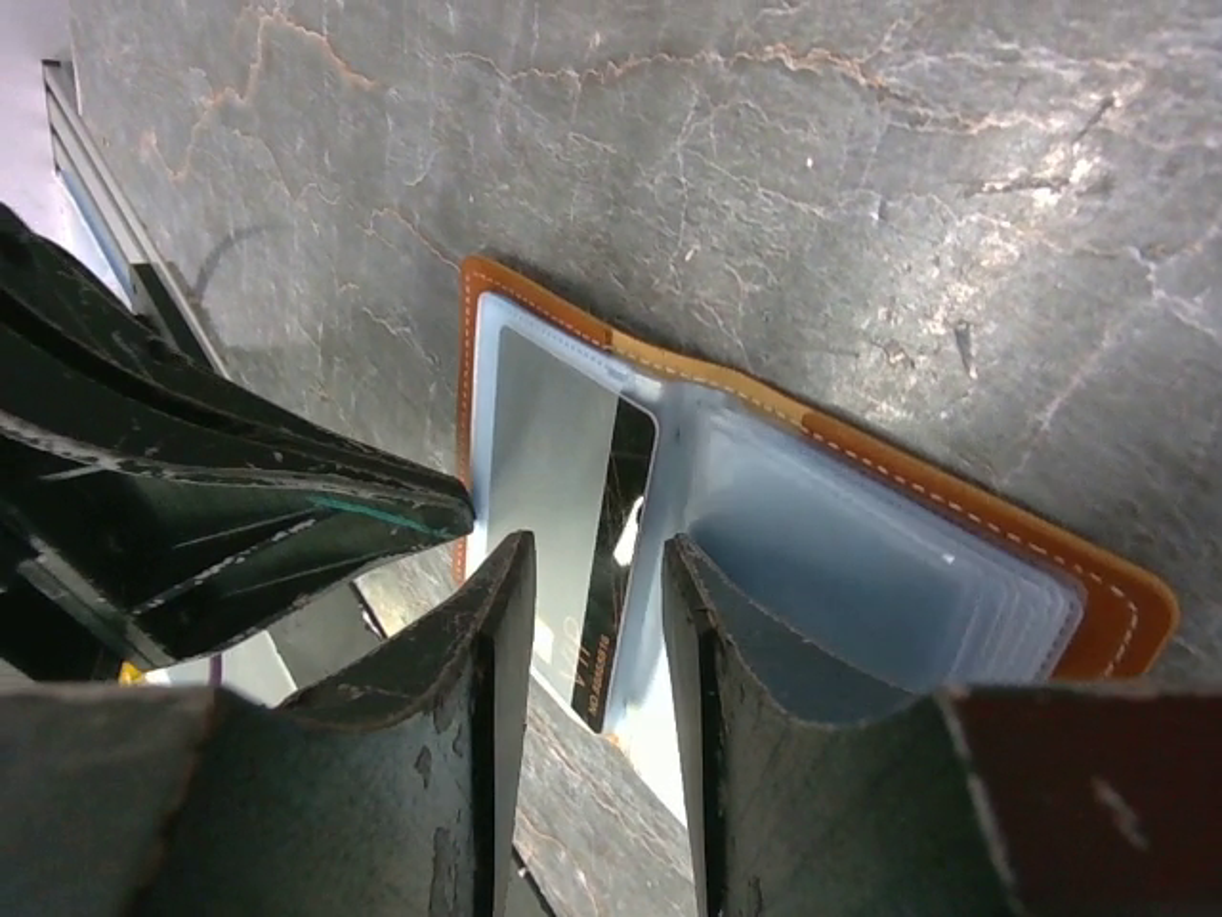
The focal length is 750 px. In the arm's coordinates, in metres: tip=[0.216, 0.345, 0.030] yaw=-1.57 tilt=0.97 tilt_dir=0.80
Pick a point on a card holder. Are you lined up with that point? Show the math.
Card holder: at (1083, 612)
Spot straight below the gripper: (625, 539)
Gap right in the picture ≈ 0.080 m
Gap up in the picture ≈ 0.010 m (measured parallel to the ground, though from here the point appears below the landing spot)
Picture right, in the arm's axes = (cos(yaw), sin(yaw)) = (cos(-1.57), sin(-1.57)) = (0.001, -1.000)
Picture up, in the arm's axes = (-sin(yaw), cos(yaw)) = (1.000, 0.001)
Move = gap right · picture right + gap up · picture up = 0.080 · (0.001, -1.000) + 0.010 · (1.000, 0.001) = (0.010, -0.080) m
Target = tip + move = (0.216, 0.345) + (0.010, -0.080) = (0.226, 0.265) m
Distance to move = √(0.010² + (-0.080)²) = 0.081 m
Lined up (within 0.02 m)? 0.081 ≥ 0.02, so no
